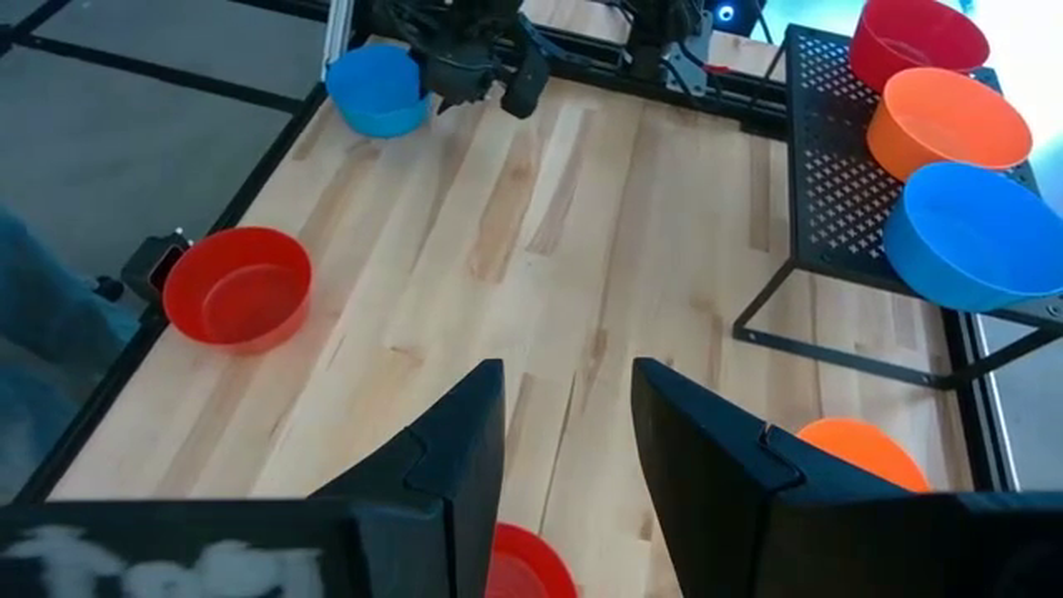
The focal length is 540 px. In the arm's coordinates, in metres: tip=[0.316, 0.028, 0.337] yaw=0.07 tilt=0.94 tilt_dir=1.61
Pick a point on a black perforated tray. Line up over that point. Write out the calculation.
Black perforated tray: at (842, 190)
Going straight down, the gripper lands at: (523, 575)
Gap right in the image ≈ 0.261 m
Gap up in the image ≈ 0.277 m
Image right, in the arm's axes = (cos(yaw), sin(yaw)) = (cos(0.07), sin(0.07)) = (0.998, 0.070)
Image up, in the arm's axes = (-sin(yaw), cos(yaw)) = (-0.070, 0.998)
Move = gap right · image right + gap up · image up = 0.261 · (0.998, 0.070) + 0.277 · (-0.070, 0.998) = (0.241, 0.295) m
Target = tip + move = (0.316, 0.028) + (0.241, 0.295) = (0.557, 0.323) m
Distance to move = √(0.241² + 0.295²) = 0.381 m
Lined up to begin with (within 0.02 m)? 0.381 ≥ 0.02, so no
